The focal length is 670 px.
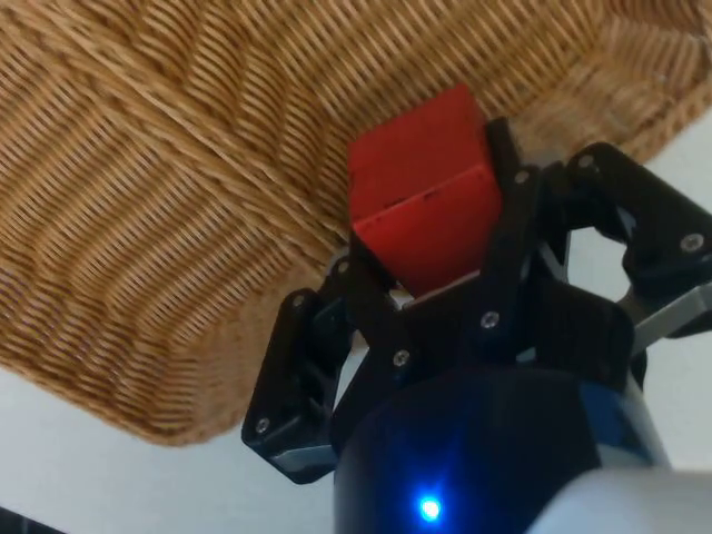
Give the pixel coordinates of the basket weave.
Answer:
(168, 168)

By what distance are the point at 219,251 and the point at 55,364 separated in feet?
0.385

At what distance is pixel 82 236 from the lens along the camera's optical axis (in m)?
0.388

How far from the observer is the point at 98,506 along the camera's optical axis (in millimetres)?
610

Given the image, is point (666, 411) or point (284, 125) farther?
point (666, 411)

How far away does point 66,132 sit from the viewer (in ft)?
1.131

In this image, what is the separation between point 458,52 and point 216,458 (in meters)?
0.388

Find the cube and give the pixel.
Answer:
[427,200]

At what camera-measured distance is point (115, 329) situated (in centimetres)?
42.9

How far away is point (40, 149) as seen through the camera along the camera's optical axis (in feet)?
1.151

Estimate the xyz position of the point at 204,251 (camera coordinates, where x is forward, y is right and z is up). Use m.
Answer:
(0.395, -0.090, 0.016)

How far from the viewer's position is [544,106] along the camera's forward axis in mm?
323

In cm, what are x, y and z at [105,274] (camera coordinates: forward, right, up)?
(40.8, -15.2, 0.3)

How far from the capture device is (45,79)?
32.5 cm

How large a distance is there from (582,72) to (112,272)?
0.924 feet

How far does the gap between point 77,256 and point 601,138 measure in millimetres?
293

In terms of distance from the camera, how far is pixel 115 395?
0.420m

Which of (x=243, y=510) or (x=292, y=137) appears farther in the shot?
(x=243, y=510)
